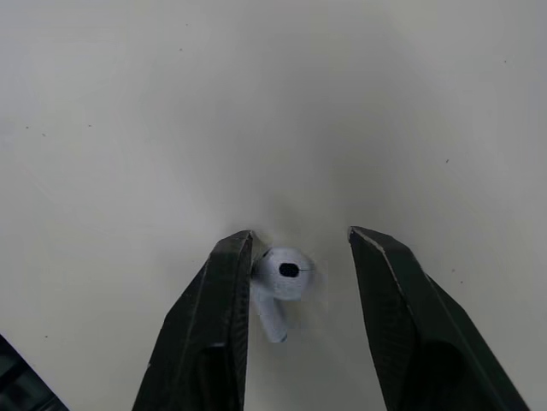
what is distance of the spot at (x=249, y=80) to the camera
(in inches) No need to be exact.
Approximately 4 inches
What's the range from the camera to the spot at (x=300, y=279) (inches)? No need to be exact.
Approximately 4 inches
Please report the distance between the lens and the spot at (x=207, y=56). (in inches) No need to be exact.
Approximately 4 inches
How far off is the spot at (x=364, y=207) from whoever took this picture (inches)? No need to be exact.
Approximately 4 inches
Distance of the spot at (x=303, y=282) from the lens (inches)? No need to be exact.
Approximately 4 inches
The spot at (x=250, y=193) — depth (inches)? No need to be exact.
Approximately 4 inches
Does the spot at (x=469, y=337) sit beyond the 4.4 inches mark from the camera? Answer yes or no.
No
